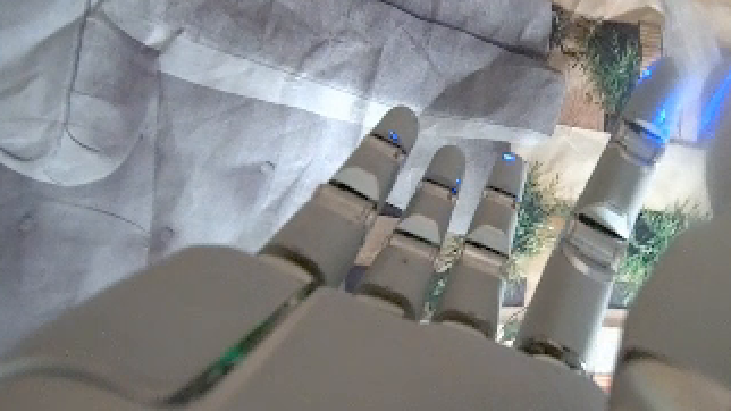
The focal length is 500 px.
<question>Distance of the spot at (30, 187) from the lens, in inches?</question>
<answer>I'd estimate 21 inches.</answer>
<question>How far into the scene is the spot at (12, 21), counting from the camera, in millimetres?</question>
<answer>I'd say 529 millimetres.</answer>
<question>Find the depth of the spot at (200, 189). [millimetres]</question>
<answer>The spot at (200, 189) sits about 531 millimetres away.</answer>
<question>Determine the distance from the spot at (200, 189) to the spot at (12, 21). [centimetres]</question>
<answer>Close to 20 centimetres.</answer>
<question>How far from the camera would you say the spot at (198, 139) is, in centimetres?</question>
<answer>Looks like 53 centimetres.</answer>
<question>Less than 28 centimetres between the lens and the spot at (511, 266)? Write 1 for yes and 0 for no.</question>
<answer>0</answer>
